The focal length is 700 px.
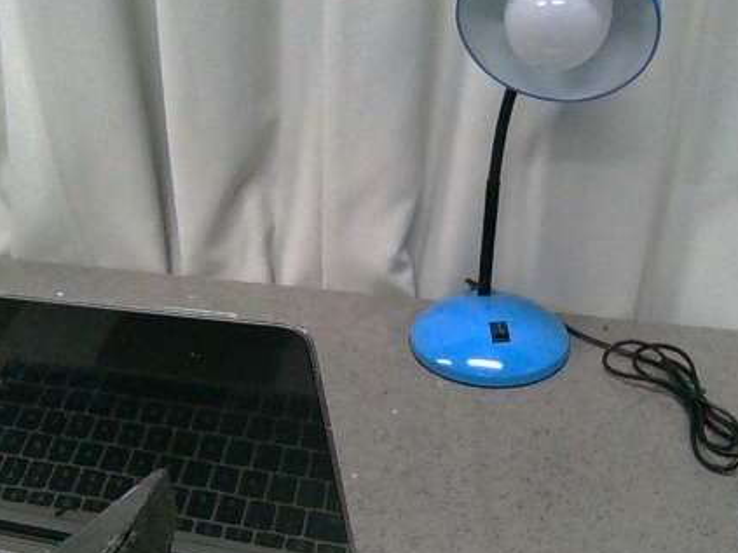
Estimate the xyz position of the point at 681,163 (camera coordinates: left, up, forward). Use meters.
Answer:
(-0.271, 0.098, 0.602)

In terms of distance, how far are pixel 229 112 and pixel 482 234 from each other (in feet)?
0.864

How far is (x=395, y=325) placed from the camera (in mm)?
653

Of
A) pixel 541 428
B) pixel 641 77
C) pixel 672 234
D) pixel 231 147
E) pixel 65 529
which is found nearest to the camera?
pixel 65 529

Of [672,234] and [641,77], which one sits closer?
[641,77]

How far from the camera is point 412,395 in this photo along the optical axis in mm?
555

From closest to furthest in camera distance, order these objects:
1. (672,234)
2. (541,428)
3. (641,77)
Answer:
1. (541,428)
2. (641,77)
3. (672,234)

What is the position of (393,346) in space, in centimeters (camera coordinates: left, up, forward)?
(-2.2, -6.3, 62.1)

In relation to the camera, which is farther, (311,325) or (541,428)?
(311,325)

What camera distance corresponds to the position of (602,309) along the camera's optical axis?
0.660m

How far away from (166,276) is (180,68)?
0.736 feet

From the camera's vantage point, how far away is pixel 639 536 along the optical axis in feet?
1.362

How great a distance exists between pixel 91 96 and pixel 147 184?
9.7 cm

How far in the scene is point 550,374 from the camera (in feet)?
1.872

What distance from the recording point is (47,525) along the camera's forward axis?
391 millimetres

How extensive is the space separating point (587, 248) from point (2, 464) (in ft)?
1.623

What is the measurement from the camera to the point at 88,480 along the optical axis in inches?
13.60

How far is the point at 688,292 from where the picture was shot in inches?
25.31

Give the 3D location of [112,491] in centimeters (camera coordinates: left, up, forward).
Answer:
(13.0, -10.9, 34.7)

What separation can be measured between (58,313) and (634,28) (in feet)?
1.106

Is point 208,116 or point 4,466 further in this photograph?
point 208,116

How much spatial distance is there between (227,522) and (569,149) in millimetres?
420

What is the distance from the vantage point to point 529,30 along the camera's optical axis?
0.398 meters
